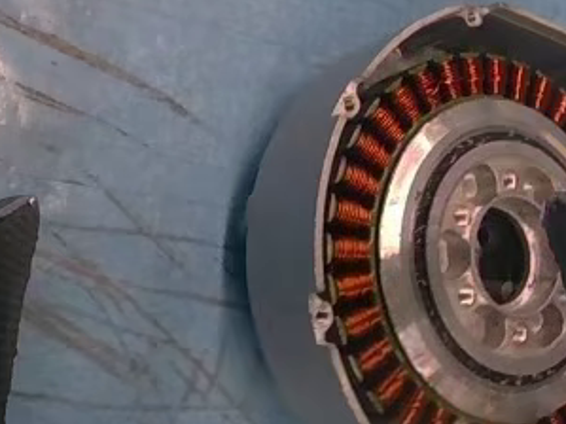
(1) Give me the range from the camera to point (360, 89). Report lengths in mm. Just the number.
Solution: 142
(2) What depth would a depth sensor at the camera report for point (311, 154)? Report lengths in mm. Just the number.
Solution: 132
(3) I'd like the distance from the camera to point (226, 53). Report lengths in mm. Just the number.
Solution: 150
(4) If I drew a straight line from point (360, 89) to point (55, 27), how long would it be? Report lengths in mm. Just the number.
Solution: 58
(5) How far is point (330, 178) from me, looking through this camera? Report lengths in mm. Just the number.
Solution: 132
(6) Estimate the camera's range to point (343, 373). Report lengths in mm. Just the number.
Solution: 123
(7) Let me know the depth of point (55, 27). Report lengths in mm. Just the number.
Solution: 131
